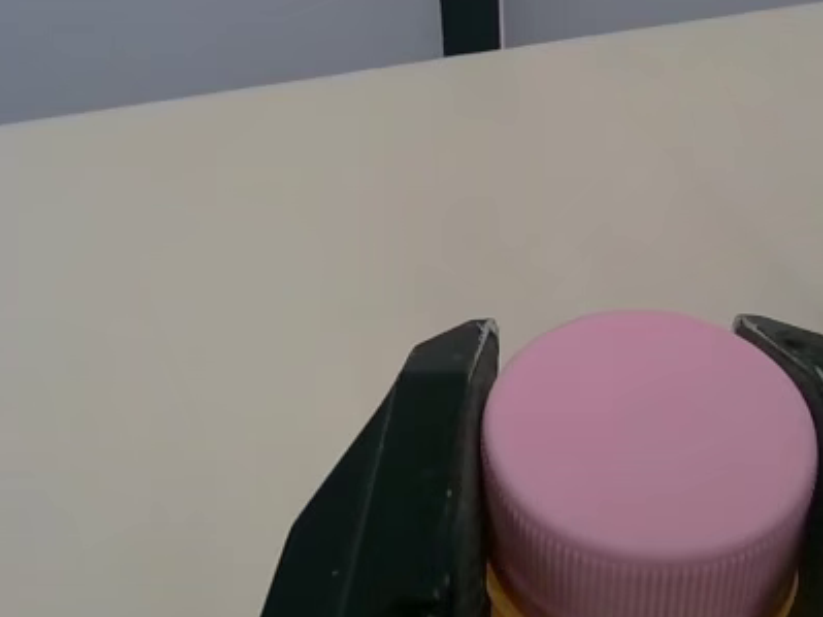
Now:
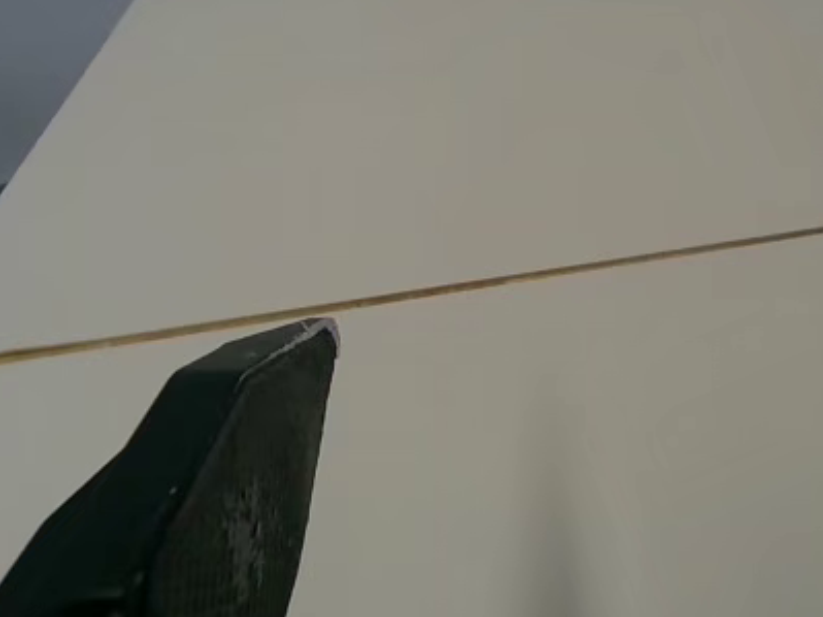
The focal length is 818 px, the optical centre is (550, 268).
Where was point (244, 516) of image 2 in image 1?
on the gripper
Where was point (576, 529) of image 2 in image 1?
out of view
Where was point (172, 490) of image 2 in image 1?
on the gripper
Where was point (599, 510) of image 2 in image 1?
out of view
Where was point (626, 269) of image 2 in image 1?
out of view
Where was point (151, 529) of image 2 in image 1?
on the gripper
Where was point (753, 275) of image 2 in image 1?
out of view
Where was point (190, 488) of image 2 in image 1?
on the gripper
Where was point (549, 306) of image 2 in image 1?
out of view
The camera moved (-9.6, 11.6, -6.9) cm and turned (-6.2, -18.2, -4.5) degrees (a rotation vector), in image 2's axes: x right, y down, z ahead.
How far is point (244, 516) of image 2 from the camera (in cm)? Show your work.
Match in image 1: it moves with the camera, so can't triangulate
Depth by eye: about 6.9 cm
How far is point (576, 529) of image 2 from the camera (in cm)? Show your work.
Match in image 1: out of view, so can't triangulate
Depth by eye: about 20.2 cm
